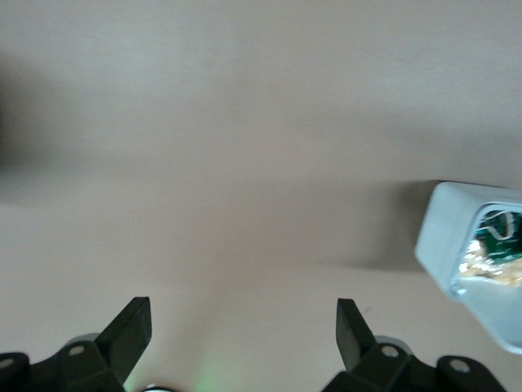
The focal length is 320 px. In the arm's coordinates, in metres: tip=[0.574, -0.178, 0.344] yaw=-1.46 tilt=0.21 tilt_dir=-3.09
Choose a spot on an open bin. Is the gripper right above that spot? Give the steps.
Open bin: pixel (457, 244)
Spot straight below the gripper: (259, 173)
Gap right in the image ≈ 0.266 m
Gap up in the image ≈ -0.079 m
Image right, in the arm's axes = (cos(yaw), sin(yaw)) = (cos(-1.46), sin(-1.46)) = (0.111, -0.994)
Image up, in the arm's axes = (-sin(yaw), cos(yaw)) = (0.994, 0.111)
Move = gap right · image right + gap up · image up = 0.266 · (0.111, -0.994) + (-0.079) · (0.994, 0.111) = (-0.049, -0.273) m
New position = tip + move = (0.574, -0.178) + (-0.049, -0.273) = (0.525, -0.451) m
Distance to move = √((-0.049)² + (-0.273)²) = 0.277 m
Lined up (within 0.02 m)? 0.277 ≥ 0.02, so no
